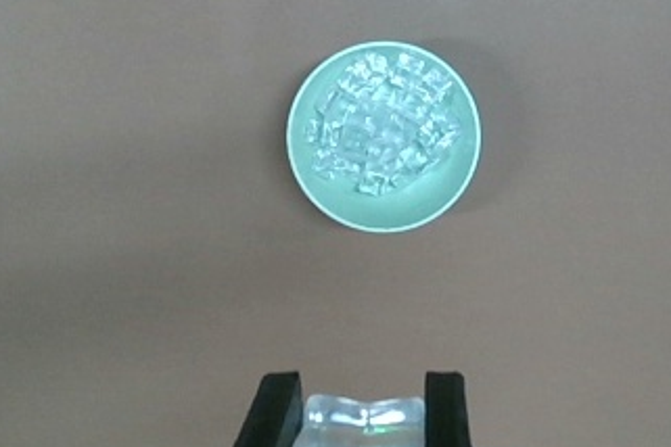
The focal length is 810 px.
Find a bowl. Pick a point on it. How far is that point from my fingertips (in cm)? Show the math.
Where the fingertips would meet: pixel (361, 416), depth ≈ 16.4 cm
Bowl: pixel (306, 138), depth ≈ 57.7 cm
Forward = object depth − fingertip depth = 57.7 − 16.4 = 41.3 cm
Right of the fingertips ≈ -6.6 cm
Down from the fingertips ≈ -4.8 cm
Total distance = √(forward² + right² + down²) = √(41.3² + (-6.6)² + (-4.8)²) = 42.1 cm
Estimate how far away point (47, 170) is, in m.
0.611
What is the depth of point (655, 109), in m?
0.620
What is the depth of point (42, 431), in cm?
63.8
